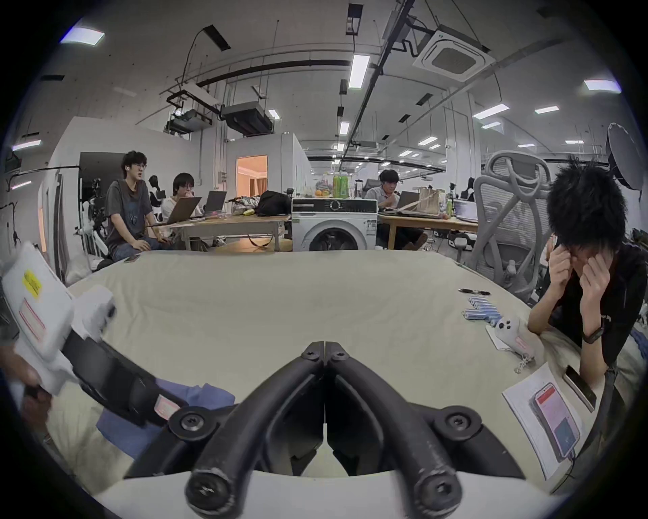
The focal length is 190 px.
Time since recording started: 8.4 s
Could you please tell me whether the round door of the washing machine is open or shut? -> The washing machine's round door is shut.
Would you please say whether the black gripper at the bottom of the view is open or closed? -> It looks closed.
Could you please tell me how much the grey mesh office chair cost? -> I can't tell the chair's price from this photo.
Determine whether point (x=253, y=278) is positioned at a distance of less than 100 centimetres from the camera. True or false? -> true
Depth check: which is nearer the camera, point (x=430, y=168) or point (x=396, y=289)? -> point (x=396, y=289)
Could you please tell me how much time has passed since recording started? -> 8.4 seconds.
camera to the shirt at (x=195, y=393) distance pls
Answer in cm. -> 19.6 centimetres
